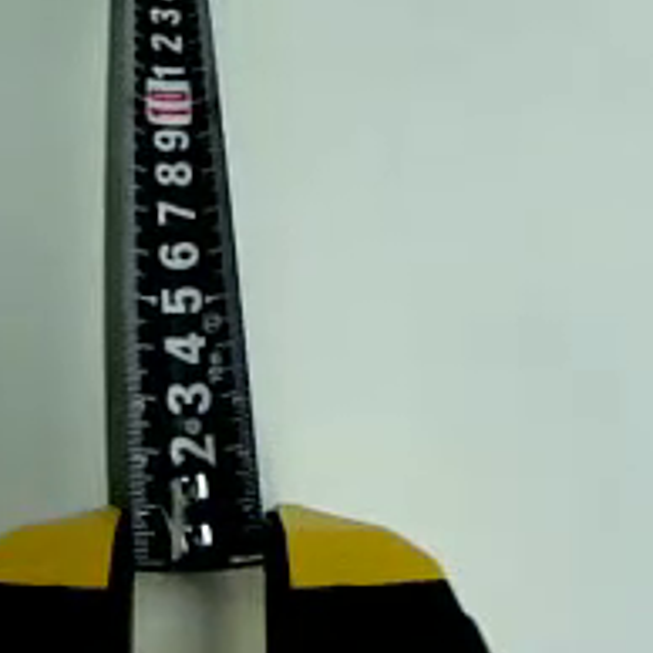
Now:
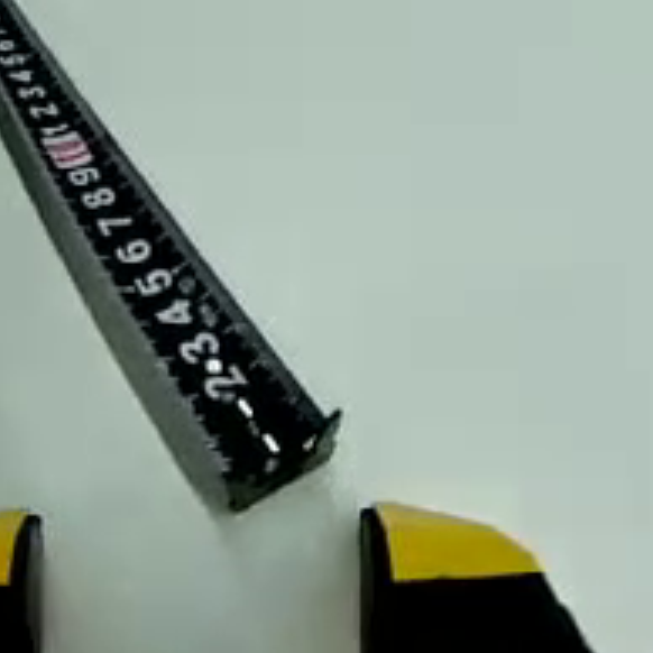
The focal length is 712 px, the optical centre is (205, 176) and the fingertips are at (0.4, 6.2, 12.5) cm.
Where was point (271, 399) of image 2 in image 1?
[228, 495]
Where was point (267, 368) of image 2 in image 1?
[240, 459]
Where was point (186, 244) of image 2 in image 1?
[233, 273]
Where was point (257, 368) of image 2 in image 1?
[231, 454]
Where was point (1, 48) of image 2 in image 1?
out of view
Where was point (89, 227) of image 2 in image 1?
[145, 207]
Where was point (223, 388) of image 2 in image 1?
[189, 455]
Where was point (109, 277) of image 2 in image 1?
[136, 277]
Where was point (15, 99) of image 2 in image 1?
[141, 17]
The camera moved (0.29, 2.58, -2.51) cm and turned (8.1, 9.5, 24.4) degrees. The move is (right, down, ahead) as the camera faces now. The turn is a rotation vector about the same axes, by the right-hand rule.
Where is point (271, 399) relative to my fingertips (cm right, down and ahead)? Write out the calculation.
In image 1: (228, 495)
Lens distortion: large, but it has little effect on this depth
With the camera's turn undone = (228, 495) rotated by (-8.1, -9.5, -24.4) degrees = (272, 603)
Parallax in y = 603 - 399 = 204 px
Pixels from centre = 603 - 176 = 427 px
Depth = (focal length × move down - pixels from centre × move ahead) / parallax = (712 × 2.58 - 427 × (-2.51)) / 204 = (1836.96 - (-1071.77)) / 204 = 2908.73 / 204 = 14.3 cm
Right of the camera ≈ 1.4 cm
Down from the camera ≈ 4.7 cm
Offset = (right, down, depth) - fingertips = (1.4, 4.7, 14.3) - (0.4, 6.2, 12.5) = (1.0, -1.5, 1.8) cm
Between the fingers? no
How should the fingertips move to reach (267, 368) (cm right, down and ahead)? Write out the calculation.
In image 1: (240, 459)
Lens distortion: large, but it has little effect on this depth
With the camera's turn undone = (240, 459) rotated by (-8.1, -9.5, -24.4) degrees = (266, 559)
Parallax in y = 559 - 368 = 191 px
Pixels from centre = 559 - 176 = 383 px
Depth = (focal length × move down - pixels from centre × move ahead) / parallax = (712 × 2.58 - 383 × (-2.51)) / 191 = (1836.96 - (-961.33)) / 191 = 2798.29 / 191 = 14.7 cm
Right of the camera = (x - centre x) × depth / focal length = (267 - 205) × 14.7 / 712 = 1.3 cm
Down from the camera = (y - centre y) × depth / focal length = (368 - 176) × 14.7 / 712 = 4.0 cm
Offset = (right, down, depth) - fingertips = (1.3, 4.0, 14.7) - (0.4, 6.2, 12.5) = (0.9, -2.2, 2.2) cm
Between the fingers? no
